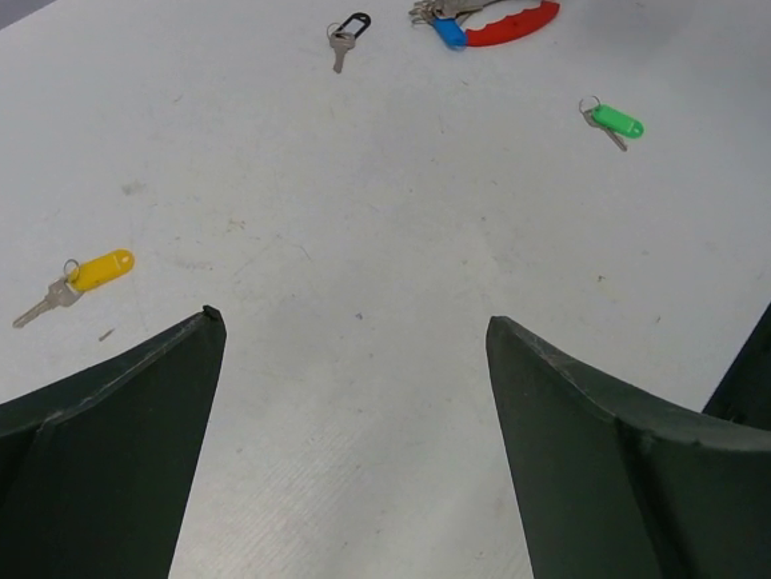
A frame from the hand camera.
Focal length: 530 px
Imagine someone sliding the yellow key at [100, 271] over to the green key at [604, 115]. Right or left, in the image? -> right
left or right: which way should the bare silver key at [62, 295] move to be centred horizontally in the shot? -> right
To land on the green key at [604, 115], should the yellow key at [100, 271] move up or down on screen? -> up
Along the gripper's pointing axis, does a displacement of 28 centimeters bring the fingertips beyond the plane level with the yellow key at [100, 271]? Write 1 for yes and 0 for no. -> 1
